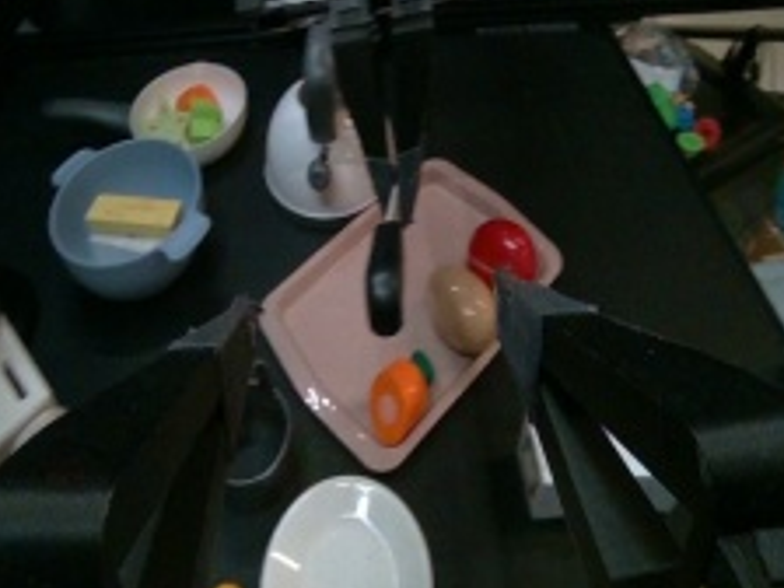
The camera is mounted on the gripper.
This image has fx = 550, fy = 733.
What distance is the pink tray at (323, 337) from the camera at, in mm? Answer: 409 millimetres.
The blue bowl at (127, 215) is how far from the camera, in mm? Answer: 432 millimetres.
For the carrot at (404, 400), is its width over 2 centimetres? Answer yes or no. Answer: Yes.
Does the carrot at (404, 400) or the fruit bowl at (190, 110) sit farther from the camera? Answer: The fruit bowl.
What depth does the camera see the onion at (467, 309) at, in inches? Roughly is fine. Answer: 15 inches.
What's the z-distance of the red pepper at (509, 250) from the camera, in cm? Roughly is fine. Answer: 40 centimetres.
